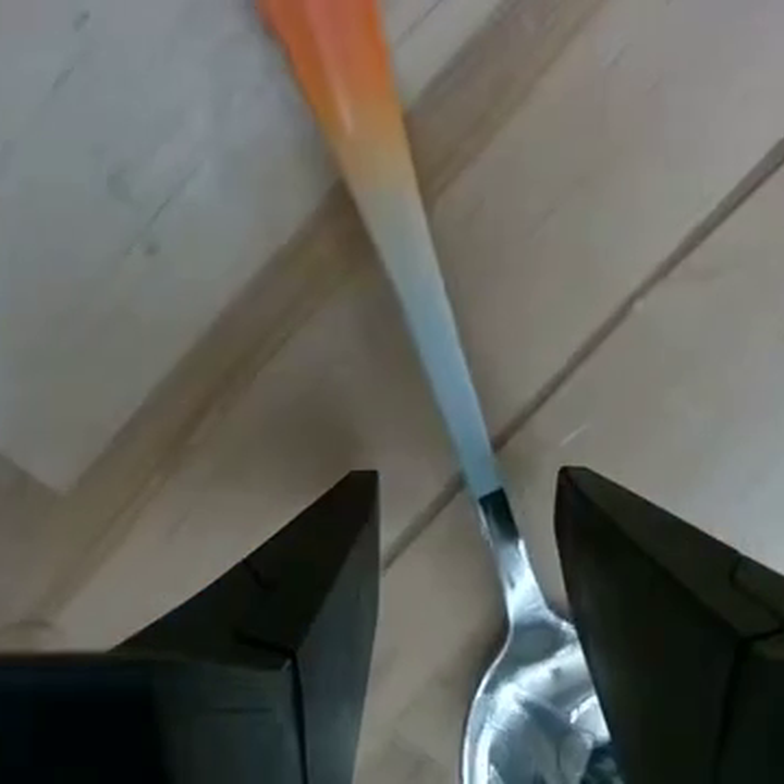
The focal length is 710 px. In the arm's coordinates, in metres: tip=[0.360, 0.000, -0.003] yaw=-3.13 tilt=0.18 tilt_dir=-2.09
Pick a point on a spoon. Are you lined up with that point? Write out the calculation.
Spoon: pixel (534, 732)
Where the gripper would land: (478, 492)
Offset right in the image ≈ 0.010 m
Offset up in the image ≈ -0.045 m
Image right, in the arm's axes = (cos(yaw), sin(yaw)) = (cos(-3.13), sin(-3.13)) = (-1.000, -0.012)
Image up, in the arm's axes = (-sin(yaw), cos(yaw)) = (0.012, -1.000)
Move = offset right · image right + offset up · image up = 0.010 · (-1.000, -0.012) + (-0.045) · (0.012, -1.000) = (-0.011, 0.045) m
Goal = tip + move = (0.360, 0.000) + (-0.011, 0.045) = (0.349, 0.045) m
Distance to move = √((-0.011)² + 0.045²) = 0.046 m
Lined up (within 0.02 m)? 0.046 ≥ 0.02, so no
